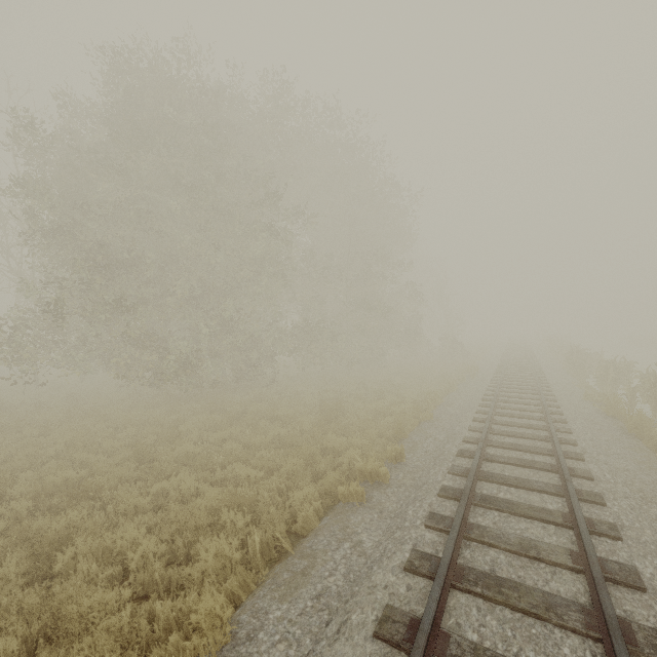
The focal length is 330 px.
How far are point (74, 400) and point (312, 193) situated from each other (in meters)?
17.9

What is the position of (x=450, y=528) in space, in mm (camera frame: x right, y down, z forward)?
(1791, 2939, 4836)

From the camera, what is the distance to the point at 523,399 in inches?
502

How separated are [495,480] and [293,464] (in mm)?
4208

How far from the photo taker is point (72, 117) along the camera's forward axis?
14.0 metres

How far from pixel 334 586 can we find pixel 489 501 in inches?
120

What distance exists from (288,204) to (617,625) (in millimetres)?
21925

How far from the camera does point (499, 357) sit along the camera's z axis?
1064 inches

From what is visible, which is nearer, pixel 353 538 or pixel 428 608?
pixel 428 608

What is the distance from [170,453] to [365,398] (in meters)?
8.33

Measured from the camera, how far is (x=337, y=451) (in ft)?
28.9

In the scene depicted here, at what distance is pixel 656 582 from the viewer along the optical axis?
3873mm

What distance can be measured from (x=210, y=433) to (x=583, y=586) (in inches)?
367

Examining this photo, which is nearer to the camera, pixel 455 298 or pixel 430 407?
pixel 430 407

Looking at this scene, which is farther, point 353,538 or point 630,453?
point 630,453

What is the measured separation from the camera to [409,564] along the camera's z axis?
13.6 feet

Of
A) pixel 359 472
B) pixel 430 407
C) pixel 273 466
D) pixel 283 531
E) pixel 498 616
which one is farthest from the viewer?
pixel 430 407

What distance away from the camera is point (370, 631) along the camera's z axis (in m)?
3.31

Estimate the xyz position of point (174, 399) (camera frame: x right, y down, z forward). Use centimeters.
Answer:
(-696, 322, 1480)

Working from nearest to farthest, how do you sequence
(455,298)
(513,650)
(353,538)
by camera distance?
(513,650) < (353,538) < (455,298)

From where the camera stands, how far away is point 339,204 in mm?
22594

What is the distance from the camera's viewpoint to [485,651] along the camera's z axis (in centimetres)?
304

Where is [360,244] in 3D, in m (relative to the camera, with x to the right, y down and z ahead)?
(2.27, -5.86, 23.02)
